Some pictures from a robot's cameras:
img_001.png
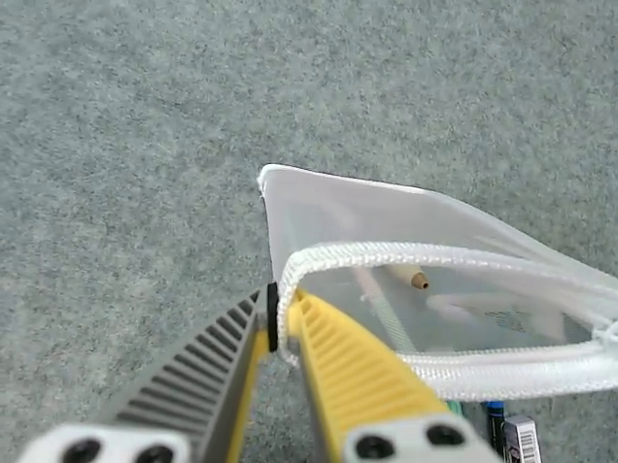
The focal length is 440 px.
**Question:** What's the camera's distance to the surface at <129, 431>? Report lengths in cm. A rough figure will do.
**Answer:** 7

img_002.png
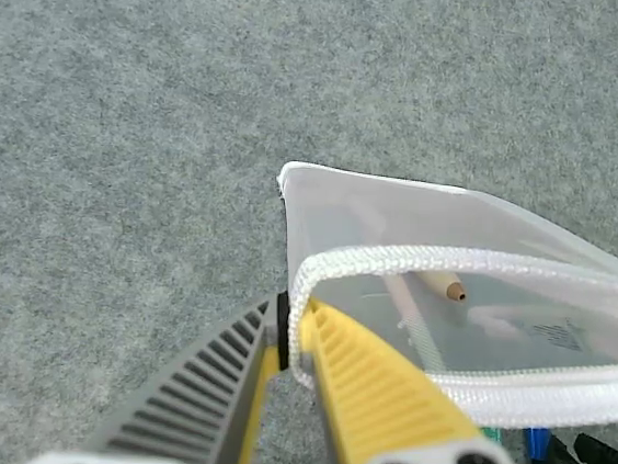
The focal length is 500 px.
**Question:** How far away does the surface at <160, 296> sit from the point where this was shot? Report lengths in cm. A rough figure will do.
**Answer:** 29

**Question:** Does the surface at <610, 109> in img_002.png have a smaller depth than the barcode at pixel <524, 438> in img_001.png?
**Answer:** No.

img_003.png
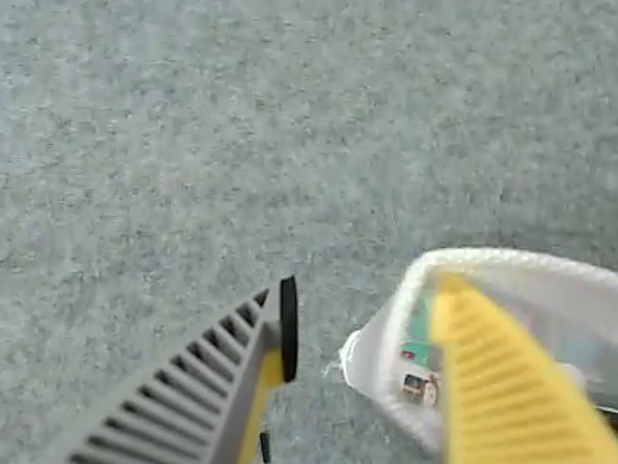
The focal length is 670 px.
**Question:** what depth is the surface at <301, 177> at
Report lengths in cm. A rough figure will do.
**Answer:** 35

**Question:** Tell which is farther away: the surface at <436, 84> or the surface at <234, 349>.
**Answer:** surface at <436, 84>

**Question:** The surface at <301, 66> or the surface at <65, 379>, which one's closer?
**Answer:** surface at <65, 379>

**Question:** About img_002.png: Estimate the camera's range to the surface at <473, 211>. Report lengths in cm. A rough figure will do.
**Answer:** 33

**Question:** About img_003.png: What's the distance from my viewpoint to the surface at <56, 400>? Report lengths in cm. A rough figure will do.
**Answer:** 31

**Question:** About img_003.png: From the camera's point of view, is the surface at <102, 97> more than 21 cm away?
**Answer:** Yes.

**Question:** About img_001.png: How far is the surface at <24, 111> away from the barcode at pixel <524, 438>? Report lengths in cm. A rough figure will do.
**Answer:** 41

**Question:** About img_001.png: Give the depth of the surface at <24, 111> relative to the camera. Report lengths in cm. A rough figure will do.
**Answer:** 28

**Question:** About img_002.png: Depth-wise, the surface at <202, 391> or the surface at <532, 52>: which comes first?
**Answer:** surface at <202, 391>

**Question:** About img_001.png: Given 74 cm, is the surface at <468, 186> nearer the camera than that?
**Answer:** Yes.

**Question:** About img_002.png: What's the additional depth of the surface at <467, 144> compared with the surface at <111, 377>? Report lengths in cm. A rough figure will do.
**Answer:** 6

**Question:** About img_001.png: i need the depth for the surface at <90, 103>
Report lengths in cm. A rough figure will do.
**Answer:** 29

